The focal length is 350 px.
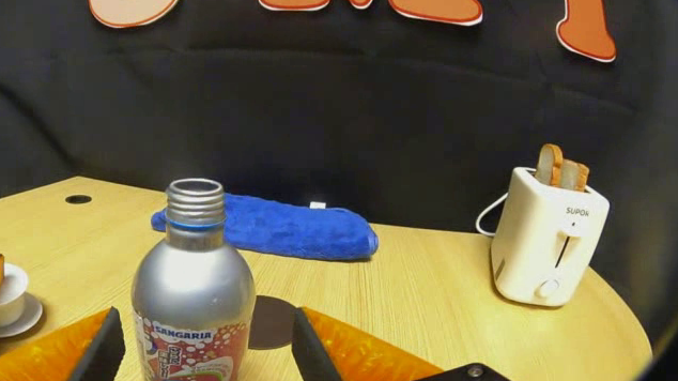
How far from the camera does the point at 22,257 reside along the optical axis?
0.27 m

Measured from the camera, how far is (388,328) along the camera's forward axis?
0.32 metres

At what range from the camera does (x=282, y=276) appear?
0.39 m

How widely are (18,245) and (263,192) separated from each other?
1.245ft

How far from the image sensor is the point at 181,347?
0.399 feet

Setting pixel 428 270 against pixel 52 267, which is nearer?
pixel 52 267

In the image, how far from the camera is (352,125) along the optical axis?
1.587ft

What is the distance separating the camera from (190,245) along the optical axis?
0.12 meters

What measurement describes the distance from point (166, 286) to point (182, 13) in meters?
0.48

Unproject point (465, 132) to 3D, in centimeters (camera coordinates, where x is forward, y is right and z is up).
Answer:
(46.9, 19.0, 8.7)

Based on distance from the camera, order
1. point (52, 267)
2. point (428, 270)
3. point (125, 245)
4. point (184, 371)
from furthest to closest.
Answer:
point (428, 270)
point (125, 245)
point (52, 267)
point (184, 371)

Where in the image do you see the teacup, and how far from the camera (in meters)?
(6, 301), 0.156 meters

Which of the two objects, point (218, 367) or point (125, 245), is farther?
point (125, 245)

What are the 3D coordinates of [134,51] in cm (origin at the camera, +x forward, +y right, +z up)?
(43.9, -31.6, 26.2)

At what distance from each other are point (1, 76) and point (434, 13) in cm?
81.8

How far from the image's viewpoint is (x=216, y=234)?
0.13 metres

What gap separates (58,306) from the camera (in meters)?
0.22

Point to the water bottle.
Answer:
(194,310)

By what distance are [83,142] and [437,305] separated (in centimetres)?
66.4
